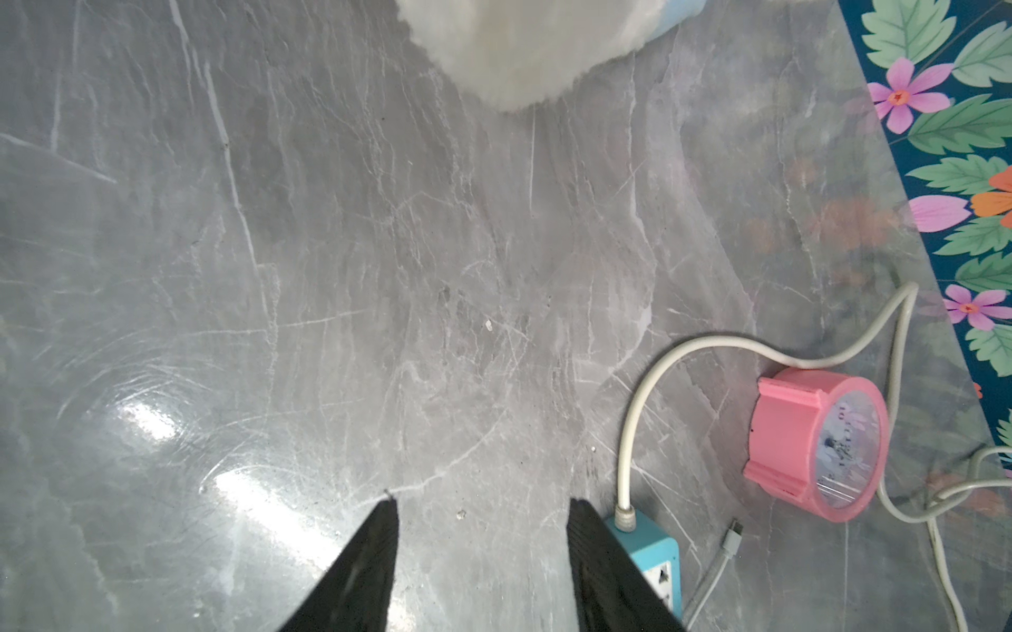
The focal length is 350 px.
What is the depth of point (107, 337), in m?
0.15
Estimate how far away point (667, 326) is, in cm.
24.9
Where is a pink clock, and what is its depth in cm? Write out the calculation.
Location: (820, 433)
Endpoints: (750, 431), (885, 456)
Span in the image = √((885 − 750)² + (456 − 431)²) = 137 px
Real span ≈ 10.8 cm
Distance = focal length × real span / span in the image = 350 × 10.8 / 137 = 27.6 cm
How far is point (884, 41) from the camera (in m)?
0.30
